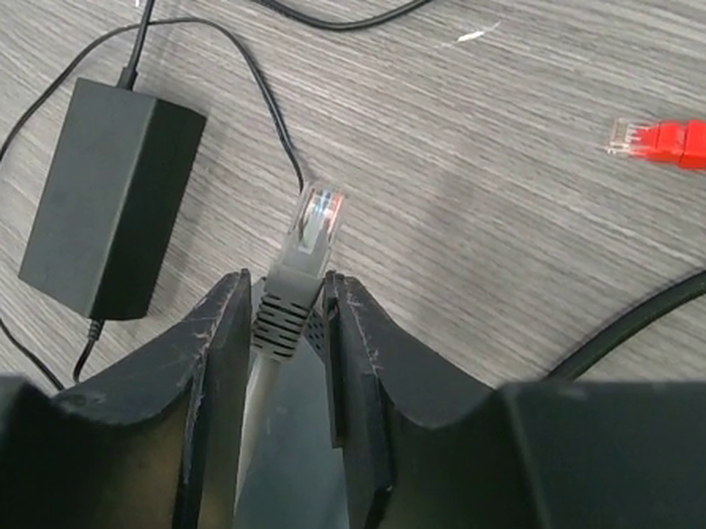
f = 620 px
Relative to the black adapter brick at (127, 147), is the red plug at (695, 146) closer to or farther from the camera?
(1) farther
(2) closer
(2) closer
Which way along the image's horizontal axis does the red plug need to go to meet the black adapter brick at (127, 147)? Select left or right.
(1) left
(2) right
(1) left
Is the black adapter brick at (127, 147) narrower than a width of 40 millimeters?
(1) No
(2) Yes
(1) No
